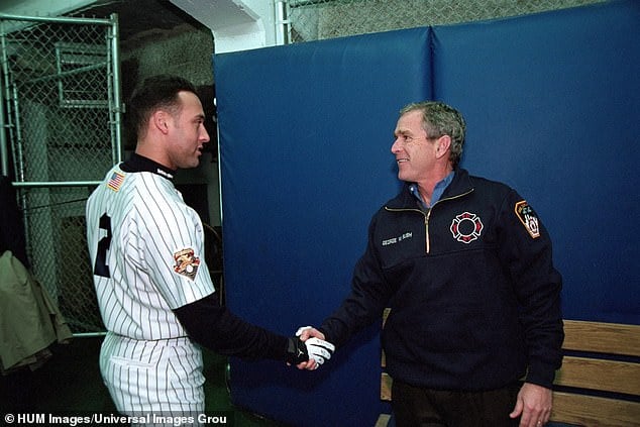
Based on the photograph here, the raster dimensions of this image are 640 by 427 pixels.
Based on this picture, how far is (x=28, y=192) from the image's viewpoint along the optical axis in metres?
4.96

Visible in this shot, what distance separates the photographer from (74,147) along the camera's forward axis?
5777 millimetres

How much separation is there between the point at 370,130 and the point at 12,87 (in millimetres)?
3196

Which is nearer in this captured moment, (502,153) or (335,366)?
(502,153)

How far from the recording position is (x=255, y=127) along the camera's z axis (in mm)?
3281

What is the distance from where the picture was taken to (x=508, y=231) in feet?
6.07

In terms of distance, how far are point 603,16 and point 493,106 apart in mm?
609

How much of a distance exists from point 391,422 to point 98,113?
501cm

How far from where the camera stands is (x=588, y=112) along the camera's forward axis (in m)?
2.37

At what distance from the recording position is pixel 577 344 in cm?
240

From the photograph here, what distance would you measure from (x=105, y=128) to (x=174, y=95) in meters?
4.64

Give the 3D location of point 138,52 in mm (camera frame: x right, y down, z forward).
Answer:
(-2136, -1892, 5906)

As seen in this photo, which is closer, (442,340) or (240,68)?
(442,340)

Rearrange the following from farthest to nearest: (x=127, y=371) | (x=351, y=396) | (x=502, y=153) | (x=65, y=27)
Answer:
(x=65, y=27) → (x=351, y=396) → (x=502, y=153) → (x=127, y=371)

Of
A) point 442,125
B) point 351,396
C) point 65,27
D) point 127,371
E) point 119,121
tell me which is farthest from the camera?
point 65,27

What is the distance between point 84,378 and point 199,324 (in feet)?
11.0

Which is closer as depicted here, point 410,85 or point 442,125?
point 442,125

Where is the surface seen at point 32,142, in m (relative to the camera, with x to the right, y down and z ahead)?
(-3.12, -0.77, 5.44)

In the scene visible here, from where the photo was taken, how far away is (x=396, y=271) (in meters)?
2.02

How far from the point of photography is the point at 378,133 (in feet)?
9.31

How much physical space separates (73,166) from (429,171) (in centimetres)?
532

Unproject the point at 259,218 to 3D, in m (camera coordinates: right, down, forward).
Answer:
(-0.40, 0.03, 3.32)

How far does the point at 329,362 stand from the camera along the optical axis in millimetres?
3115
